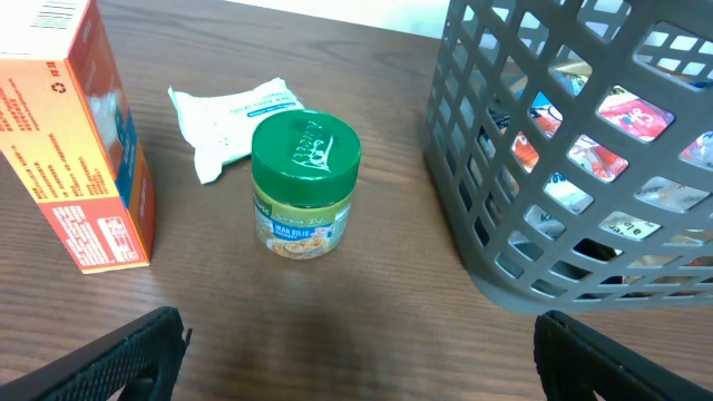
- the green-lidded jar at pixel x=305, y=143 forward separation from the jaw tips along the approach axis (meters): 0.14
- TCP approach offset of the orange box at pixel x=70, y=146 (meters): 0.08
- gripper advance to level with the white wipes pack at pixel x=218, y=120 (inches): 8
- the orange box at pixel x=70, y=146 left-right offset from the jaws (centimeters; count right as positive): -13
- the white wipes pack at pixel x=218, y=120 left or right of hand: left
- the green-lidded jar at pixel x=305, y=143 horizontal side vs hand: left
